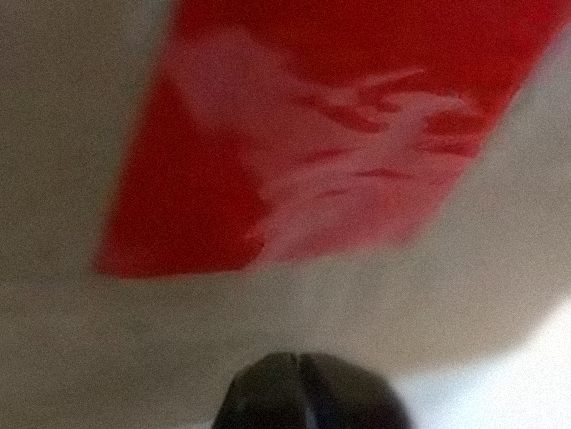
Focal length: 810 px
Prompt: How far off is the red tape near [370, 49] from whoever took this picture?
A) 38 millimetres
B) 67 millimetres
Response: B) 67 millimetres

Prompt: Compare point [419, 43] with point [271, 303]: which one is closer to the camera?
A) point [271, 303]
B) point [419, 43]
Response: B) point [419, 43]

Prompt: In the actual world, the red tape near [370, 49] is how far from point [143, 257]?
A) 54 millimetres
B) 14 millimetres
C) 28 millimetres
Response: C) 28 millimetres

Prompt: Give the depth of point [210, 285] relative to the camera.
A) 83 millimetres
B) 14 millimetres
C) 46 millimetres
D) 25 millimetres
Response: A) 83 millimetres

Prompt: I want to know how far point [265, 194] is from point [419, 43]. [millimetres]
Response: 19 millimetres

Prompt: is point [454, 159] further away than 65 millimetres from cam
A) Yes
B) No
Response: A) Yes

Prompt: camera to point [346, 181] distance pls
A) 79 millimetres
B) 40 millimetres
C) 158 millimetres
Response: A) 79 millimetres

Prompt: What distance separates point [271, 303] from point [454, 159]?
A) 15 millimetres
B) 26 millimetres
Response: B) 26 millimetres

